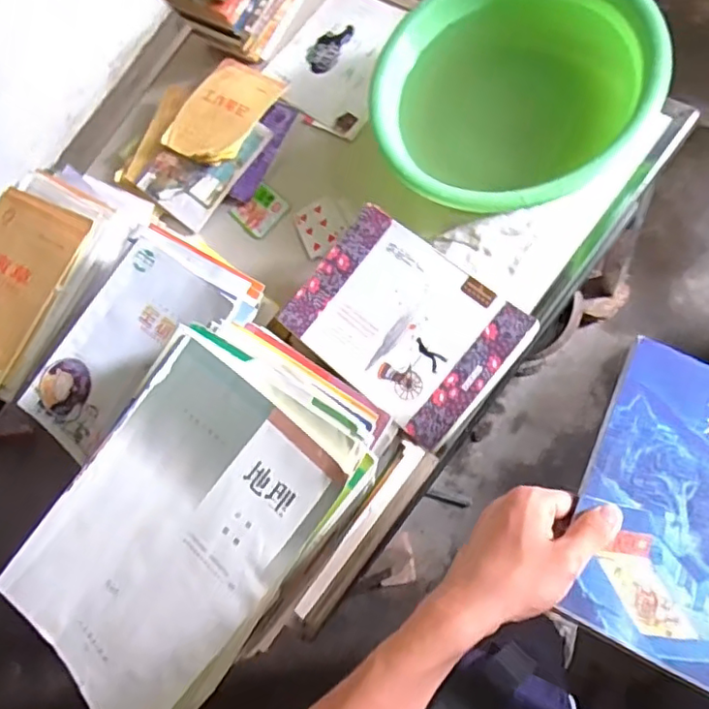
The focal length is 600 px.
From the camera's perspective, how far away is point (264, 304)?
2.344ft

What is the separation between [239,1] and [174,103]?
181 millimetres

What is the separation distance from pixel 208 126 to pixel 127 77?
1019mm

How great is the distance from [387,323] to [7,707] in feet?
4.935

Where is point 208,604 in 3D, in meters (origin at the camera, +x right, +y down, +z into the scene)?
(-0.119, 0.205, 0.492)

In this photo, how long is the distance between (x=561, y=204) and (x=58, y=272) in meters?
0.662

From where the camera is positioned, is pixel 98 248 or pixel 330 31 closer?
pixel 98 248

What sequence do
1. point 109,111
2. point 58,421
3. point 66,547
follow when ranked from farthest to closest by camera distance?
point 109,111 > point 58,421 > point 66,547

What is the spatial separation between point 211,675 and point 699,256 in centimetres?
122.8

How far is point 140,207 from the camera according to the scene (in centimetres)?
88.2

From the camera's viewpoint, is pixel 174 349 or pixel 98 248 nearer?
pixel 174 349

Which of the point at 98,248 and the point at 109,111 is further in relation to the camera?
the point at 109,111

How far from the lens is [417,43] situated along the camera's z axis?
2.501ft

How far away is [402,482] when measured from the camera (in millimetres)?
755

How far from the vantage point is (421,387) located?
0.612 metres

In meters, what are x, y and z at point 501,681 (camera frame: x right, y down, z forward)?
(0.127, 0.283, 0.521)

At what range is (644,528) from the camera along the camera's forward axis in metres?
0.410

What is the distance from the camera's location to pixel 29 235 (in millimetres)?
847

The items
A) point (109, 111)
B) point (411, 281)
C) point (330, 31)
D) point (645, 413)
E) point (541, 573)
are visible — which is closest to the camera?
point (541, 573)

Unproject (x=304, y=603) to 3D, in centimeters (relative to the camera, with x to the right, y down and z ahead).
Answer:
(-6.1, 30.4, 73.5)

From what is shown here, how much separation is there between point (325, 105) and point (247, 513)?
2.078 ft

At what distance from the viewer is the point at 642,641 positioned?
0.372 metres

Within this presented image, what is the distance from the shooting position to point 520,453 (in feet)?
4.267
